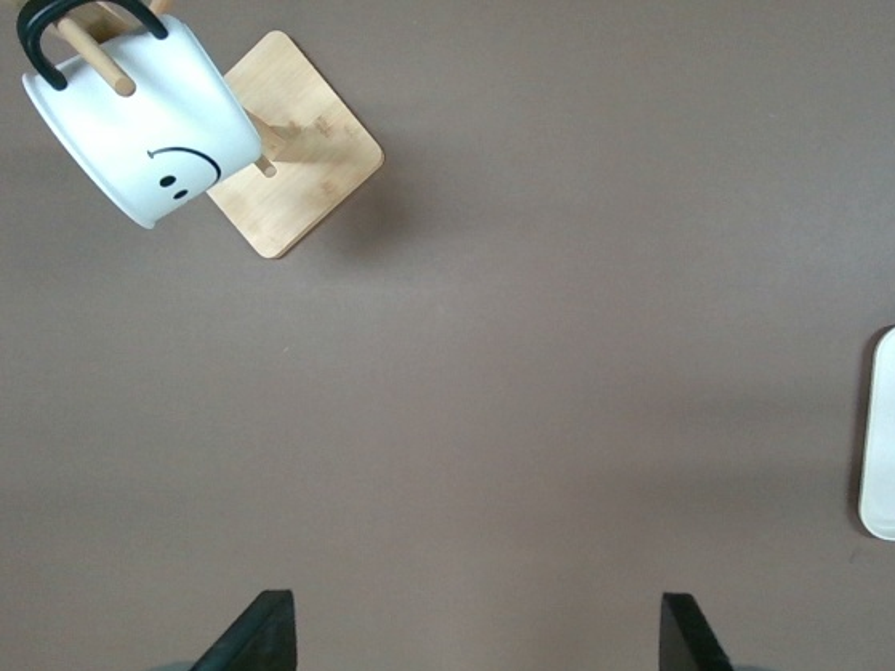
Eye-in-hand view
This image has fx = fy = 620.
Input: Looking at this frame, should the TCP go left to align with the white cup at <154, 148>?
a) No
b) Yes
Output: b)
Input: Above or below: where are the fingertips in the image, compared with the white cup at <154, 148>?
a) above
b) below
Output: b)
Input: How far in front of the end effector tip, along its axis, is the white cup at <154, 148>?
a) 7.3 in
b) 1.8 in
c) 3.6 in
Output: a)
